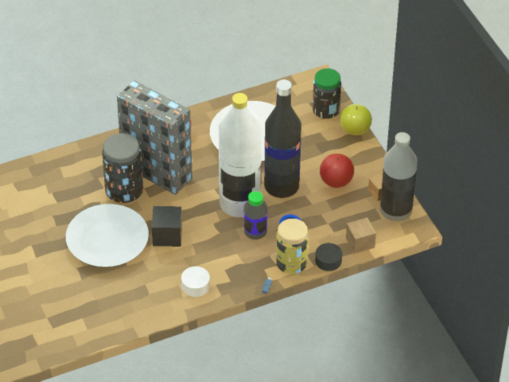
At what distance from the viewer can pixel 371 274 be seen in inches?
185.25

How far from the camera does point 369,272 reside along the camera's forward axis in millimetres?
4709

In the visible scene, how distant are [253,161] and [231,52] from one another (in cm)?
145.4

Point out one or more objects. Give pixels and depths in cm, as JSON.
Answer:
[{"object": "jar", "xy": [292, 246], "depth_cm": 377.4}, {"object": "cube", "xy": [167, 226], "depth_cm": 385.1}]

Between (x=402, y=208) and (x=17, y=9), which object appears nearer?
(x=402, y=208)

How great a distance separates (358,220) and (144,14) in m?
1.662

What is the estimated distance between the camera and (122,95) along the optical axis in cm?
389.0

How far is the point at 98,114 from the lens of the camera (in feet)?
16.672

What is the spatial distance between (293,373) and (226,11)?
130.0cm

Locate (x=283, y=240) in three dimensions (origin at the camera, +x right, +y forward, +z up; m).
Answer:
(0.059, 3.772, -0.100)

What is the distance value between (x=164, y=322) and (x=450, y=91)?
0.857 m

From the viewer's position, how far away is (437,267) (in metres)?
4.509

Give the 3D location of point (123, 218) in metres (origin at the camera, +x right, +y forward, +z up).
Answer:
(-0.276, 3.930, -0.058)

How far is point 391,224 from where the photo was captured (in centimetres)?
393.6

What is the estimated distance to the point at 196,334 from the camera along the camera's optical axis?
15.007ft

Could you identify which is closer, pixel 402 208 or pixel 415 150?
pixel 402 208

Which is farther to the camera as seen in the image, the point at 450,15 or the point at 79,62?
the point at 79,62

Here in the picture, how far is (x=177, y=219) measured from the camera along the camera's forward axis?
386.4 cm
